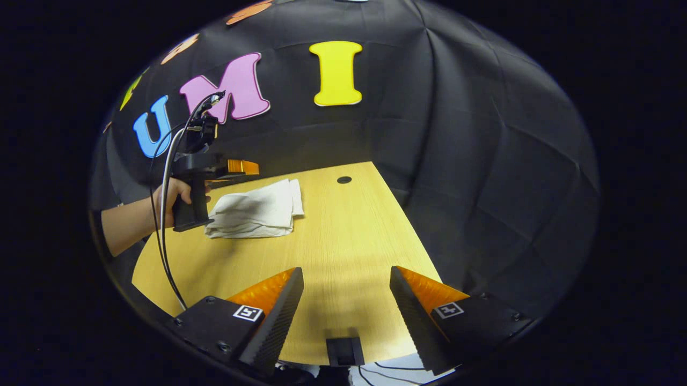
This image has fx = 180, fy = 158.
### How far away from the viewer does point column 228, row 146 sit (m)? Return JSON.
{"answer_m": 0.552}

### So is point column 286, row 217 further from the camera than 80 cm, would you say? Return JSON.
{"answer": false}

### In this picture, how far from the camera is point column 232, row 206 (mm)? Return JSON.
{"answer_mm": 482}

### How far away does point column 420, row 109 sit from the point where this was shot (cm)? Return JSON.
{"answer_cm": 55.1}

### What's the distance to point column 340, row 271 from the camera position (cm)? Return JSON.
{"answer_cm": 32.8}

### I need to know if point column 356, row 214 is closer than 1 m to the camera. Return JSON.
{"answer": true}

